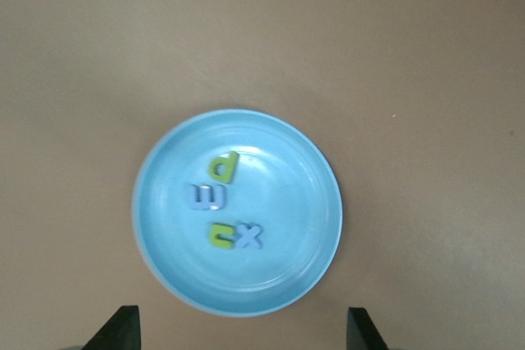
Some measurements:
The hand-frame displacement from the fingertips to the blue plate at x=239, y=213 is 0.016 m to the left, 0.026 m up and 0.192 m forward.
